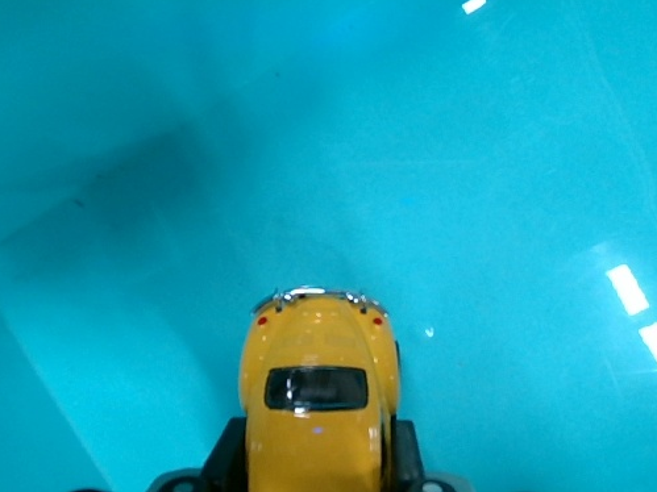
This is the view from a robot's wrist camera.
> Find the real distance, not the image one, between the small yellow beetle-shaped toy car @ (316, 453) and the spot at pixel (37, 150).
12.1 cm
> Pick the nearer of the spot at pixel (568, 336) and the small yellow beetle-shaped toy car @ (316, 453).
The small yellow beetle-shaped toy car @ (316, 453)
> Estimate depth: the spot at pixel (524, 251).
17.7 cm
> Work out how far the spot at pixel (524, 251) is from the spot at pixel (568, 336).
3.5 cm
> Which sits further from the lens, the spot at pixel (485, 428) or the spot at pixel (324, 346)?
The spot at pixel (485, 428)
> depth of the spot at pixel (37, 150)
15.8 cm
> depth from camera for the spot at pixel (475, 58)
17.1 cm
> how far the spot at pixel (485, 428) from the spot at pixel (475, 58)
13.4 cm
